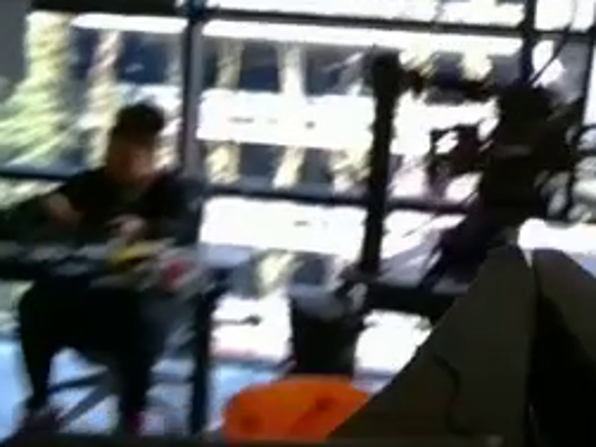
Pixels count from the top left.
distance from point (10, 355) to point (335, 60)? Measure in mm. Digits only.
2003
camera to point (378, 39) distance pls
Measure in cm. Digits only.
336.4
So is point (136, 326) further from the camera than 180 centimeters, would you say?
Yes
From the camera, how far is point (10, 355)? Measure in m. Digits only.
3.835
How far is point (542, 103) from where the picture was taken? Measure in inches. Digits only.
29.6
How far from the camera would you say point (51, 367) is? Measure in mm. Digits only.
3001
